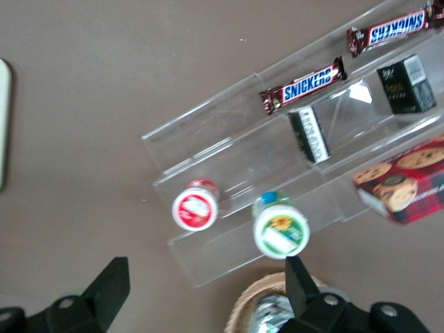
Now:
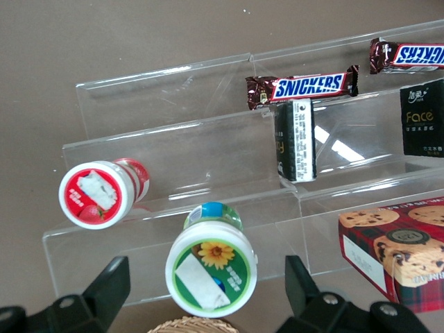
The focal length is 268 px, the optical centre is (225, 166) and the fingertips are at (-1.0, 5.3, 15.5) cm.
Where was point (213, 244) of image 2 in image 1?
[278, 218]
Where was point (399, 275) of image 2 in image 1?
[390, 205]
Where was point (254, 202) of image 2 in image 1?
[293, 184]
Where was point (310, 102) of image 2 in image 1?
[311, 107]
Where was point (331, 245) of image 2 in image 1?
[354, 196]
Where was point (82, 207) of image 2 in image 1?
[191, 219]
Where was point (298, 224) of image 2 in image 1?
[327, 188]
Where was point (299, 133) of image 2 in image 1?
[309, 131]
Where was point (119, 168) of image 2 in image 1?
[203, 189]
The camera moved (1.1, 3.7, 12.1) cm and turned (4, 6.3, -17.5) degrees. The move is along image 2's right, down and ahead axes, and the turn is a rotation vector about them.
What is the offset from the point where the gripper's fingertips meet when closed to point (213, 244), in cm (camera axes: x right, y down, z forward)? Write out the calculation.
Match in image 1: (278, 218)
Lens distortion: small, but there's too little parallax to triangulate reliably
Estimated depth: about 15.4 cm
Right of the camera = (x - centre x) * depth / focal length = (213 - 225) * 15.4 / 268 = -0.7 cm
Down from the camera = (y - centre y) * depth / focal length = (244 - 166) * 15.4 / 268 = 4.5 cm
From the fingertips = (right, down, depth) - fingertips = (-0.7, 4.5, 15.4) - (-1.0, 5.3, 15.5) = (0.3, -0.8, -0.1) cm
Between the fingers? yes
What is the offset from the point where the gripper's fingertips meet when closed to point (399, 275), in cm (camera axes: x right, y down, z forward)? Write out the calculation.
Match in image 1: (390, 205)
Lens distortion: small
Without the rotation = (390, 205) rotated by (-4, -6.3, 17.5) degrees = (334, 263)
Shift in x = 334 - 399 = -65 px
Pixels from centre = 334 - 225 = 109 px
Depth = (focal length * move right - pixels from centre * move ahead) / shift = (268 * 1.1 - 109 * 12.1) / (-65) = (294.8 - 1318.9) / (-65) = -1024.1 / (-65) = 15.8 cm
Right of the camera: about 10.5 cm
Down from the camera: about 6.4 cm
From the fingertips = (right, down, depth) - fingertips = (10.5, 6.4, 15.8) - (-1.0, 5.3, 15.5) = (11.5, 1.1, 0.3) cm
Between the fingers? no
